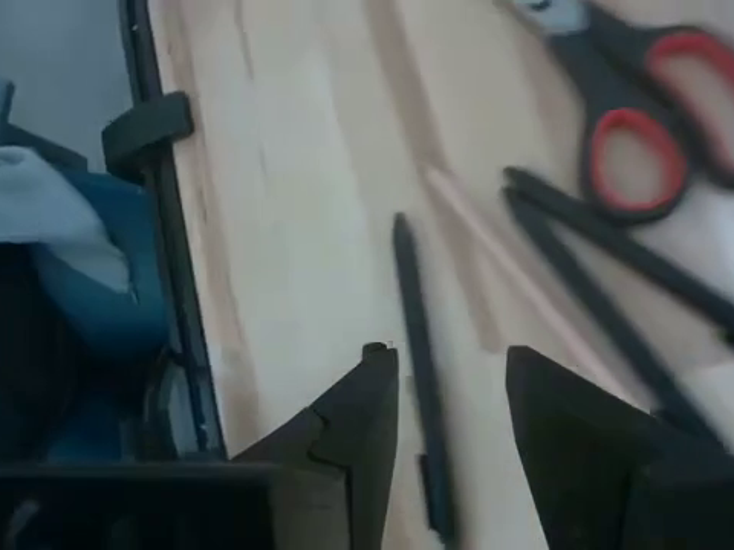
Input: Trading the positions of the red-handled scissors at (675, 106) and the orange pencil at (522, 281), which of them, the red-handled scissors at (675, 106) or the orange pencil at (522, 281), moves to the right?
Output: the orange pencil
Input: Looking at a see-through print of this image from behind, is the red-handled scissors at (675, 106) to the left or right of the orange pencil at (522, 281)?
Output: left
